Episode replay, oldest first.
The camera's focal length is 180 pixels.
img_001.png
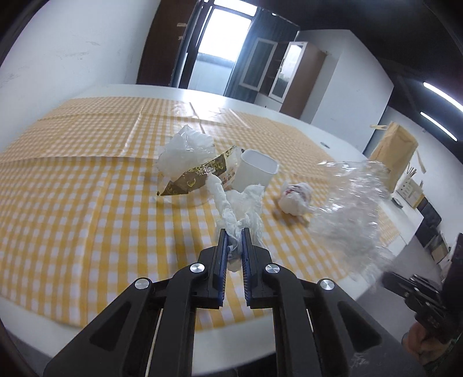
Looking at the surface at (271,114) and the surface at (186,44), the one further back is the surface at (186,44).
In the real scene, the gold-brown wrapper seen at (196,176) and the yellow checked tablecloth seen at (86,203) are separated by 15.6 centimeters, point to point.
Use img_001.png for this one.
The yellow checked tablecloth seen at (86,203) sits 17.5 centimeters from the camera.
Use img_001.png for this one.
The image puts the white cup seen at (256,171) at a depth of 26.5 centimeters.
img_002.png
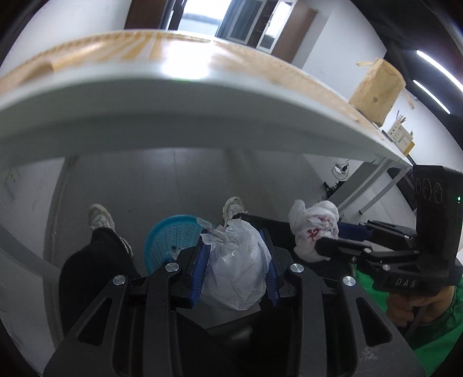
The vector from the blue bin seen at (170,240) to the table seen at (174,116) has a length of 61.6 centimeters.
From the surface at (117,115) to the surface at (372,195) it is 264.4 centimeters.
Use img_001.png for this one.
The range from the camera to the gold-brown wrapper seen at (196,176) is 21.8 centimeters.
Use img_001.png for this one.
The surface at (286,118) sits 110.1 centimeters from the camera.
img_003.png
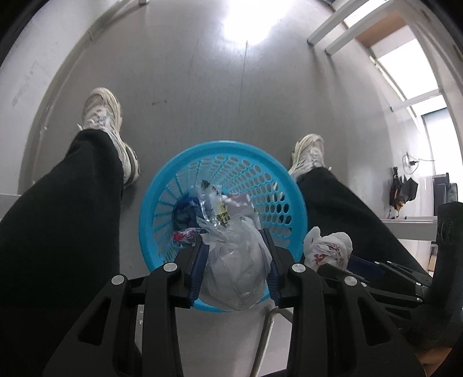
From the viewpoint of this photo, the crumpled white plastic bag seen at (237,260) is 9.0 centimeters away.
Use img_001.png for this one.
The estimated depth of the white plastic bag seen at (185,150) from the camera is 21.3 centimeters.
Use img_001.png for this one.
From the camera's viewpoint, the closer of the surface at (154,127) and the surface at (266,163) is the surface at (266,163).
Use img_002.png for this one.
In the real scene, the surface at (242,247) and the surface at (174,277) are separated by 4.3 centimeters, point to point.
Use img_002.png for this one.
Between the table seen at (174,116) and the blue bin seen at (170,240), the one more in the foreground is the table.
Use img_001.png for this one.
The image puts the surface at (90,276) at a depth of 11.8 centimeters.
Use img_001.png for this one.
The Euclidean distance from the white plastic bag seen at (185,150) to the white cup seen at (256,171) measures 11.0 centimeters.
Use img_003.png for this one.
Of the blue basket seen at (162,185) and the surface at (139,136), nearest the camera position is the blue basket seen at (162,185).
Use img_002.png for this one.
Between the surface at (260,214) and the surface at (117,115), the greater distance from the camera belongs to the surface at (260,214).
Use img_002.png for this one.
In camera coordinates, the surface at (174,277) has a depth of 7.4 centimeters.
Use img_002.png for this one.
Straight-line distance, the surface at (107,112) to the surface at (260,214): 99.3 centimeters.
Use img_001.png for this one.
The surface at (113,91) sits 59.7 centimeters from the camera.
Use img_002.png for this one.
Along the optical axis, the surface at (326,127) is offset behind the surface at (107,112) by 7.8 centimeters.
